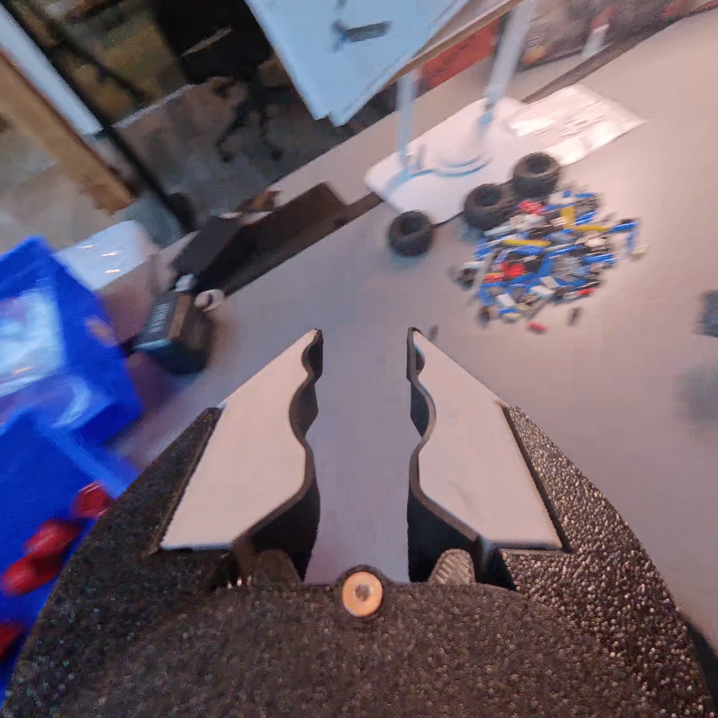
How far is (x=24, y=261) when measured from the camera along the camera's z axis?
475 mm

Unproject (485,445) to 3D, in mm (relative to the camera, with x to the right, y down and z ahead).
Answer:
(31, 21, 82)

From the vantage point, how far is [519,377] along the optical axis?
298 mm

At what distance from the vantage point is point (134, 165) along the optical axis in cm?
172.8

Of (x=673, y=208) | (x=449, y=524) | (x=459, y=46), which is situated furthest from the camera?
(x=459, y=46)

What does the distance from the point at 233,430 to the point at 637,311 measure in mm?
349

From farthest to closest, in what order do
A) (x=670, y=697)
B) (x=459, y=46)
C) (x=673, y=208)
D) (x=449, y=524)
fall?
(x=459, y=46)
(x=673, y=208)
(x=449, y=524)
(x=670, y=697)

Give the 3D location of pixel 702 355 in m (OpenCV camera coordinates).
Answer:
(0.269, -0.002, 0.263)

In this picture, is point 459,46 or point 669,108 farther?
point 459,46

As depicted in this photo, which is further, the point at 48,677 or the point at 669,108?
the point at 669,108

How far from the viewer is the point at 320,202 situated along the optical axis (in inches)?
20.15

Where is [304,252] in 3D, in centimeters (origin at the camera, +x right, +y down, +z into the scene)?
(-7.0, -13.7, 46.6)

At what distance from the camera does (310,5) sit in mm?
275

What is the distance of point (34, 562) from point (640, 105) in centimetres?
79.2

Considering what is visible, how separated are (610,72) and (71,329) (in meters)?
0.72

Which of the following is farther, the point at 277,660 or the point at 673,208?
the point at 673,208

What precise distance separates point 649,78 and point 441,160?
270 mm

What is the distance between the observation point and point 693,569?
0.20 metres

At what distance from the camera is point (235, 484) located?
0.07m

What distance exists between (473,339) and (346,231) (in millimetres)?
234

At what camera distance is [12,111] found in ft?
5.87

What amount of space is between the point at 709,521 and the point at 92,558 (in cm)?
32.0

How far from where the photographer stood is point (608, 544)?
0.197ft
